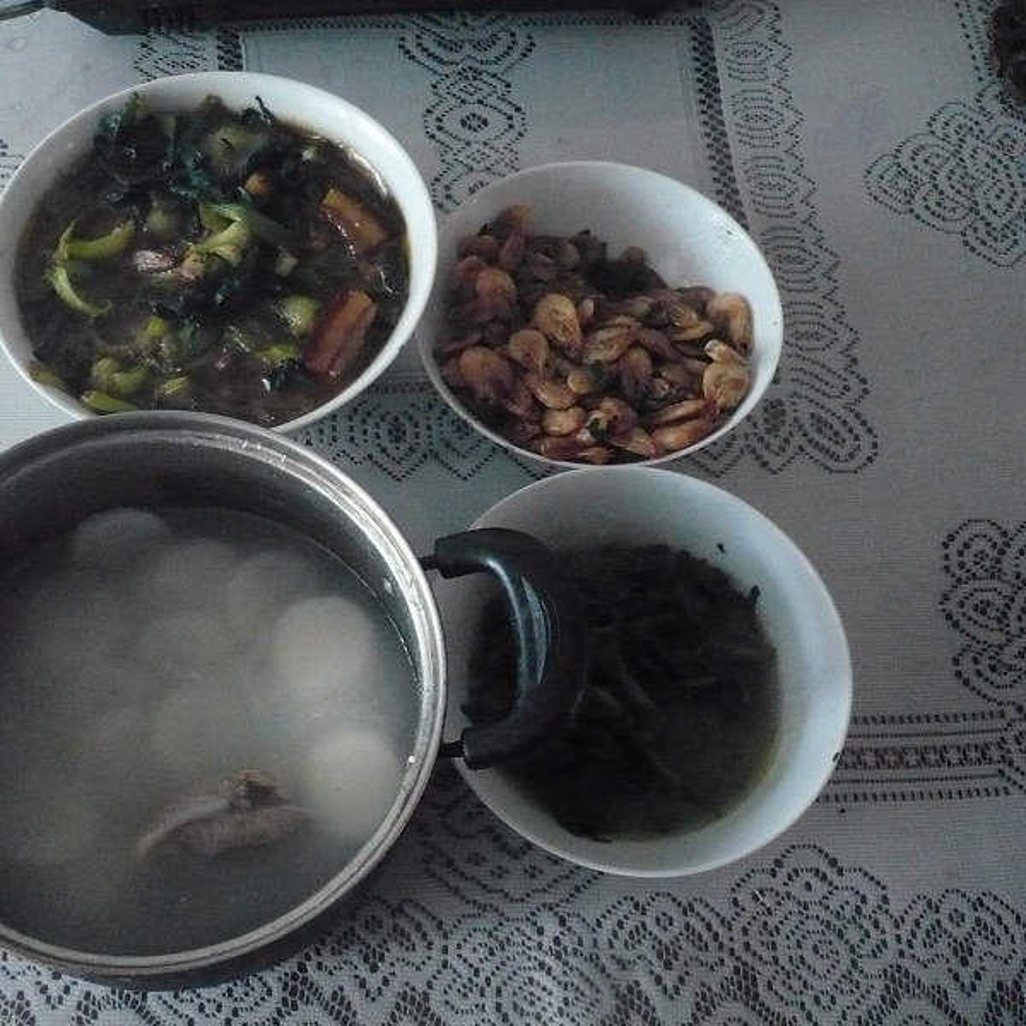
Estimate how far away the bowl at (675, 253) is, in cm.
66.8
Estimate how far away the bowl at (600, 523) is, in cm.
59.1
